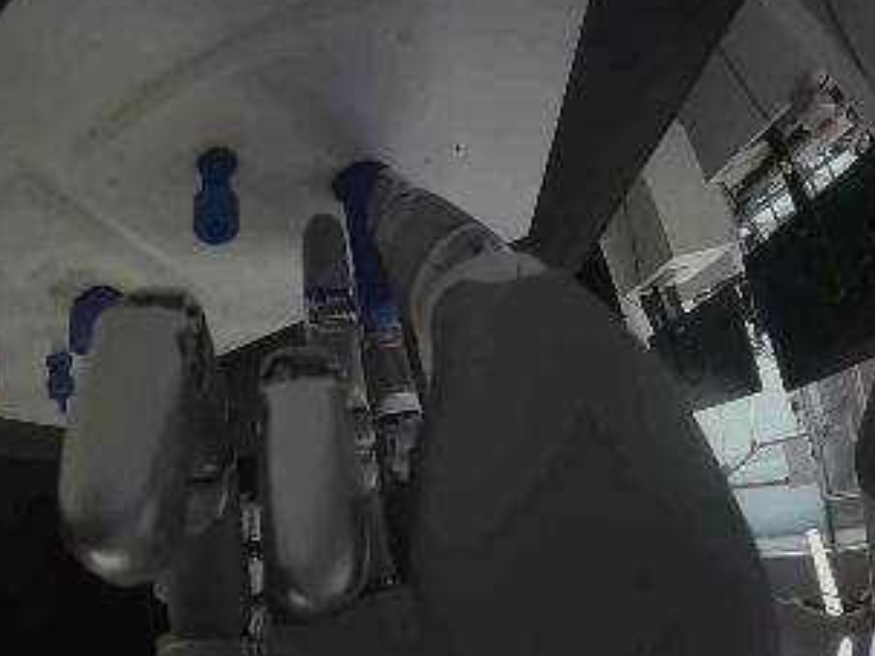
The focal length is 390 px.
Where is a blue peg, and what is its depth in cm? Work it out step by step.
Pixel: (218, 192)
Edges: (216, 148), (216, 247)
Span in the image = 247 − 148 = 99 px
Physical span ≈ 2.4 cm
Depth = focal length × physical span / span in the image = 390 × 2.4 / 99 = 9.5 cm
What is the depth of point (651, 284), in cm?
167.3
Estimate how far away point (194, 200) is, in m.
0.090
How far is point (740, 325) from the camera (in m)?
1.306
